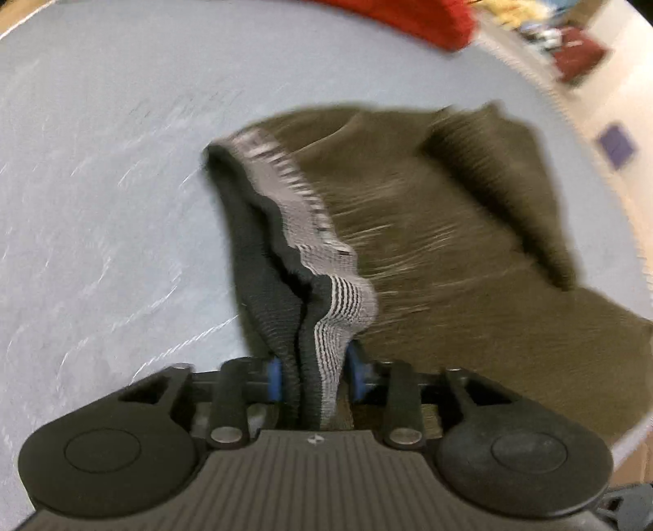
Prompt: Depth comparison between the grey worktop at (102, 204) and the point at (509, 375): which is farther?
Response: the point at (509, 375)

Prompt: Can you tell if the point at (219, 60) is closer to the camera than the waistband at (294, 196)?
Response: no

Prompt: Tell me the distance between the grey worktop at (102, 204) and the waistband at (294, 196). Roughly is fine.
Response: 16 cm

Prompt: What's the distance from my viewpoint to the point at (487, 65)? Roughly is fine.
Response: 75 cm

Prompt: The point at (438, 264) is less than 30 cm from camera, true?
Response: yes

